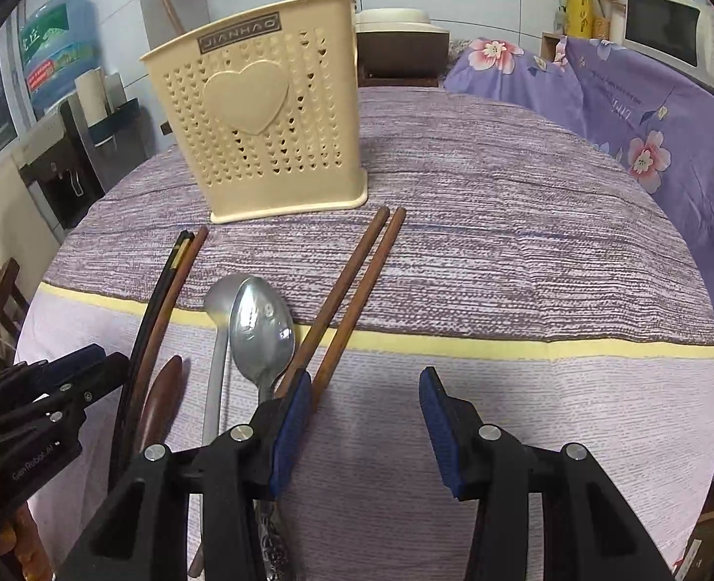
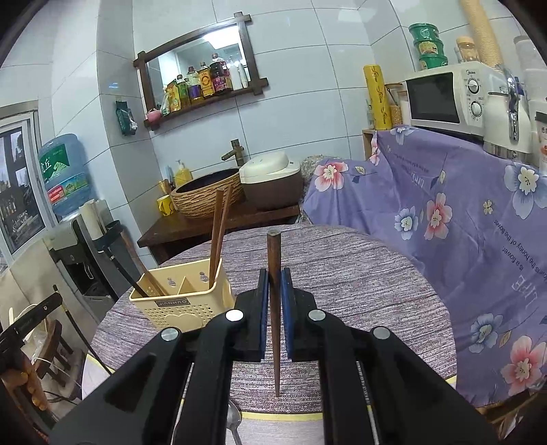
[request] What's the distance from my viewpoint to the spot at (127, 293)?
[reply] 49 cm
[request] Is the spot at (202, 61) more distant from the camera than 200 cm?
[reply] no
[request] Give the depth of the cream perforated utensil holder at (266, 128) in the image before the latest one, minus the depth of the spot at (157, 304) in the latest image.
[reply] -6 cm
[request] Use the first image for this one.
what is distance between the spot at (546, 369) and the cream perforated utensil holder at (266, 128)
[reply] 22 cm
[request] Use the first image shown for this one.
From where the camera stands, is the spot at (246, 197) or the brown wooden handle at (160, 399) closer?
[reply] the brown wooden handle at (160, 399)
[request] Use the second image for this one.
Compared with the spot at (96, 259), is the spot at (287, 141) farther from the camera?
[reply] yes
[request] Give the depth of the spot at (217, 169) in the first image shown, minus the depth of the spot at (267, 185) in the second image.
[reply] -55 cm
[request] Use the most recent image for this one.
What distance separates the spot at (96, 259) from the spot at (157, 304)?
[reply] 85 cm
